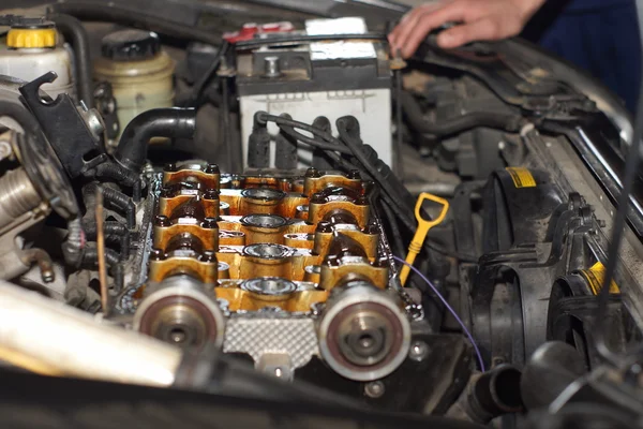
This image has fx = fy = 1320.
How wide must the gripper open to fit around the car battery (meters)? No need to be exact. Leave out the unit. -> 0.2
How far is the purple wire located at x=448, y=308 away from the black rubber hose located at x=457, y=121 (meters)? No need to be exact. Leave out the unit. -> 0.5
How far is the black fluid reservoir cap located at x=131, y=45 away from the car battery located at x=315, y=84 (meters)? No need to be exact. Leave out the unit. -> 0.3
